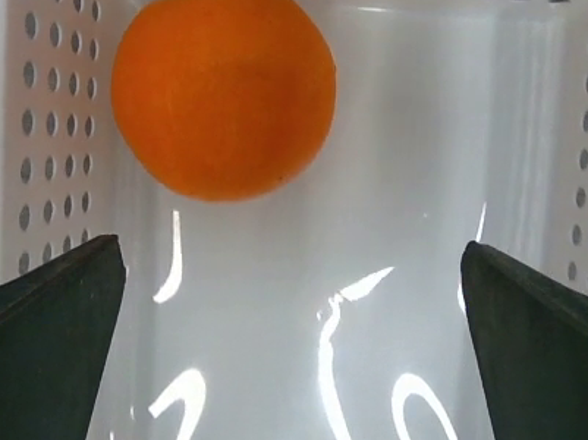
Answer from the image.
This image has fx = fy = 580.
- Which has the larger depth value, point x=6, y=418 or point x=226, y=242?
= point x=226, y=242
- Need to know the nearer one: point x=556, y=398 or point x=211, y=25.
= point x=556, y=398
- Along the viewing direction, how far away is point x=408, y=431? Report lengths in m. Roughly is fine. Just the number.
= 0.26
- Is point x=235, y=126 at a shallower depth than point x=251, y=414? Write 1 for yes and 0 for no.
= 1
